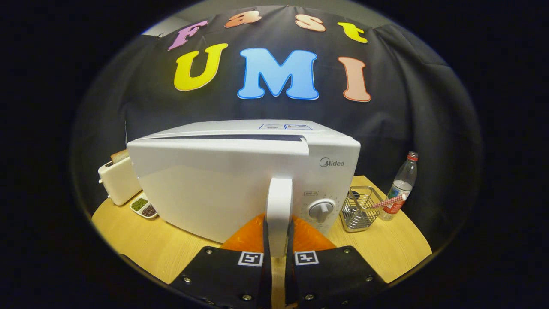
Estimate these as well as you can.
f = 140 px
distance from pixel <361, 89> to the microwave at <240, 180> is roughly 27.4 inches
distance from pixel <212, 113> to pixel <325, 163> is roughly 22.8 inches
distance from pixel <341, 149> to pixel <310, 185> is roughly 2.3 inches
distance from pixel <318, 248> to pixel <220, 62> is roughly 30.0 inches
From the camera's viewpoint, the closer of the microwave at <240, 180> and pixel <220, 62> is the microwave at <240, 180>.
